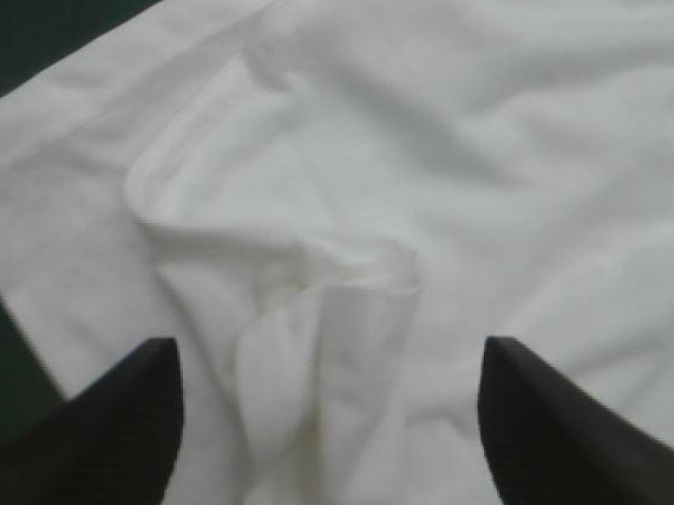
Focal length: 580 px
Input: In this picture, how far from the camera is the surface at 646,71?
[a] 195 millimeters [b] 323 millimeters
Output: [a] 195 millimeters
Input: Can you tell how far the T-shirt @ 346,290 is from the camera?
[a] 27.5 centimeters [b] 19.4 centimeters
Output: [b] 19.4 centimeters
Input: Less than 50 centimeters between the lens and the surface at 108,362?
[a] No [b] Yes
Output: [b] Yes
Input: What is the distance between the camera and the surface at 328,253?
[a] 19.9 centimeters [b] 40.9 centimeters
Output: [a] 19.9 centimeters
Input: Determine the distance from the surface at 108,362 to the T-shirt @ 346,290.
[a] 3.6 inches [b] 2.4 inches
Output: [a] 3.6 inches
